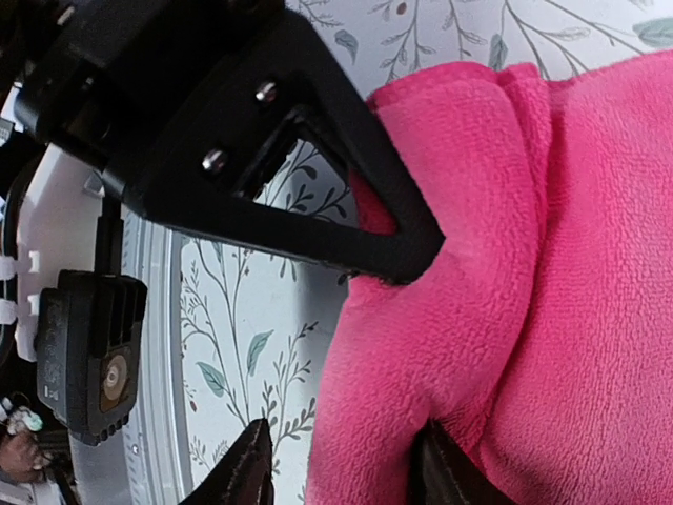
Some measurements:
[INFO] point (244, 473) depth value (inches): 3
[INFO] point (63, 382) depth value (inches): 3
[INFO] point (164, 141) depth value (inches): 3
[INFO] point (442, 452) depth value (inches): 3
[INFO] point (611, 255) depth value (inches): 3
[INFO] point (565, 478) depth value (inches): 3
